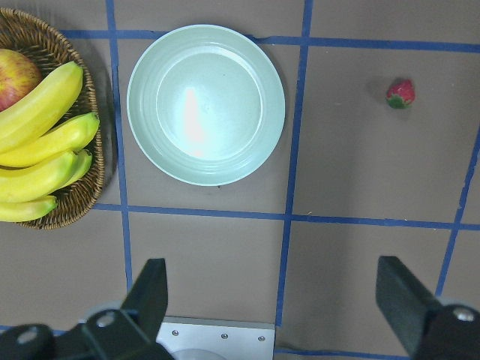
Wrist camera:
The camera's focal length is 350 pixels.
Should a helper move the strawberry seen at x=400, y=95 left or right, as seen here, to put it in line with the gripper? left
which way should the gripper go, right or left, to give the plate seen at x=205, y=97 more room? right
